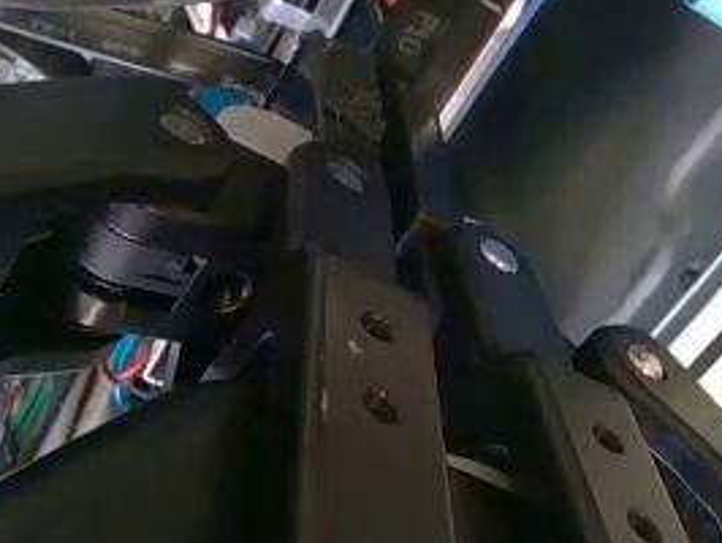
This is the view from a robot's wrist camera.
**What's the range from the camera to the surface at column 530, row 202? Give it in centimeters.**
The camera is 24.1 centimeters from the surface at column 530, row 202.

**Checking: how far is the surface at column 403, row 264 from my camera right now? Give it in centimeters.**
12.4 centimeters.

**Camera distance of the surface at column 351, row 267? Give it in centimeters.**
Its depth is about 10.1 centimeters.

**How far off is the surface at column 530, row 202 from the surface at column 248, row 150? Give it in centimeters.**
Close to 13.4 centimeters.

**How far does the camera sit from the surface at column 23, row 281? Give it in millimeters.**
104 millimeters.

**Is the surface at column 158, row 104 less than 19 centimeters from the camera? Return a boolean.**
True

